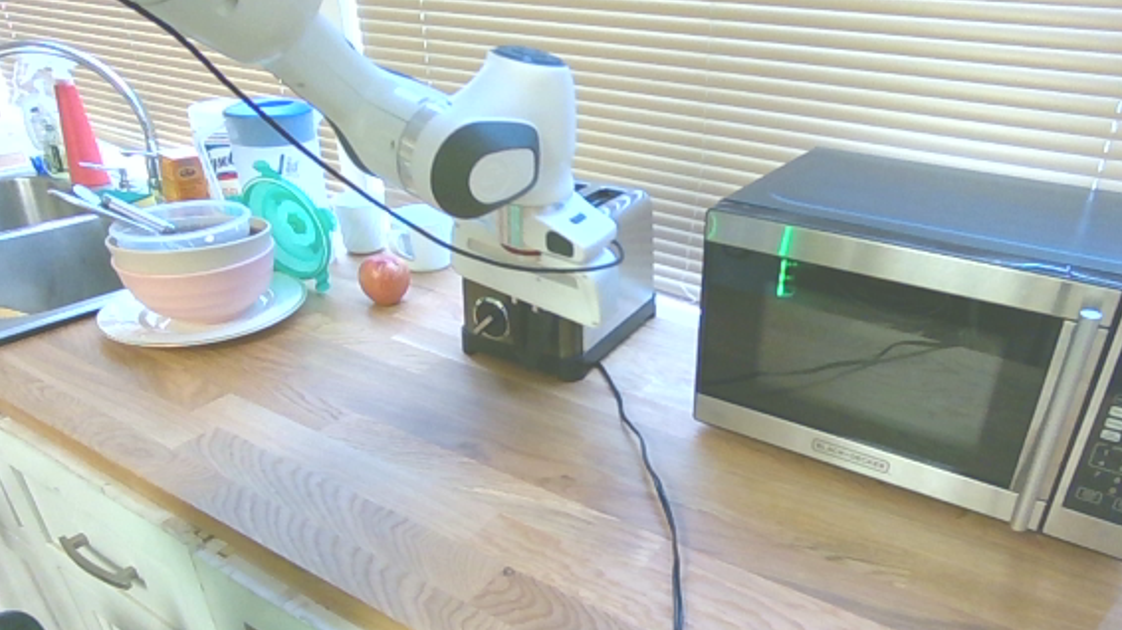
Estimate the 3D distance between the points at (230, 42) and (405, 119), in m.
0.185
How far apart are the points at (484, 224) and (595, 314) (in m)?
0.151
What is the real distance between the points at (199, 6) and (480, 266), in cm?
40.8
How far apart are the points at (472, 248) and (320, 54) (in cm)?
25.5
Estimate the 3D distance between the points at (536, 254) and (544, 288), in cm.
4.0
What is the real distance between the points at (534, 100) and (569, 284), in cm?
18.4
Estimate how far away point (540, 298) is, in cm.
81.3
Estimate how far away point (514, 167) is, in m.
0.663
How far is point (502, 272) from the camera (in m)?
0.825
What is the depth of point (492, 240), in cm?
80.9
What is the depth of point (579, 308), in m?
0.790
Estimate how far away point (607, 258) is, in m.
0.768
